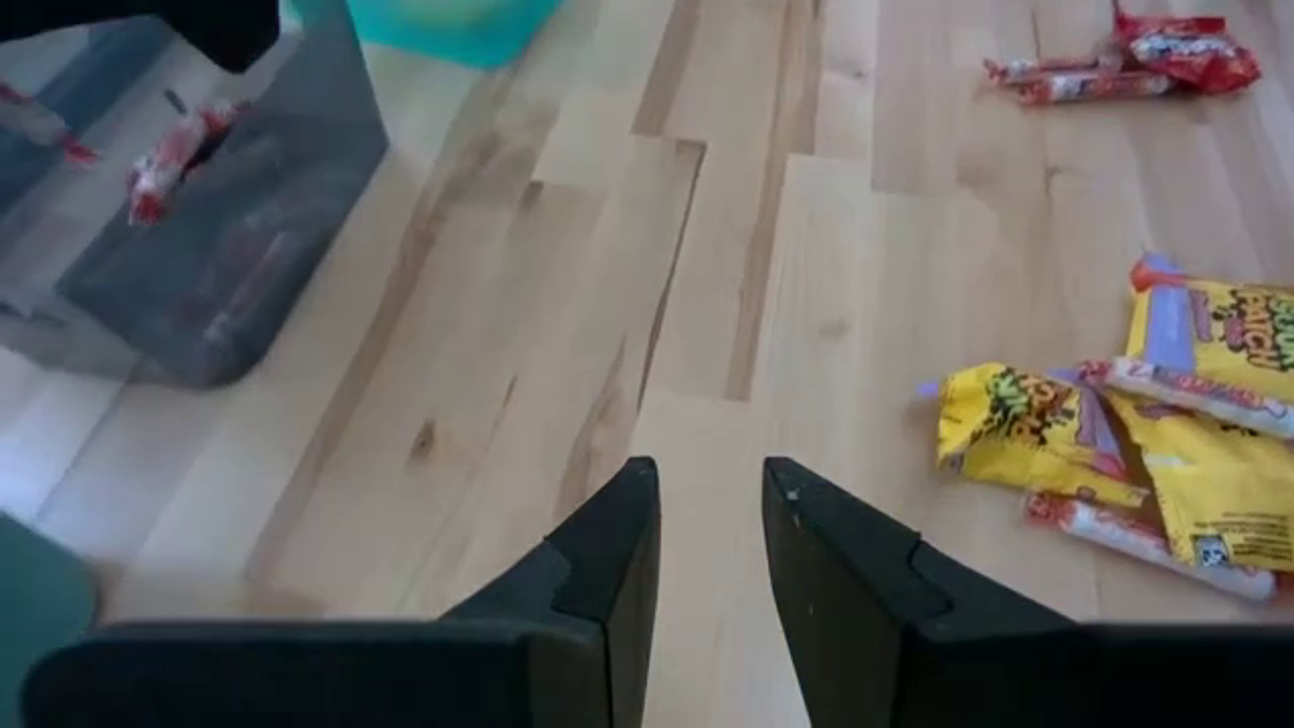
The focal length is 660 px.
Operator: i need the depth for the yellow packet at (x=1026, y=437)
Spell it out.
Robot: twenty-four centimetres
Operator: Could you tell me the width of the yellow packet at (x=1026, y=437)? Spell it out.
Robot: four centimetres
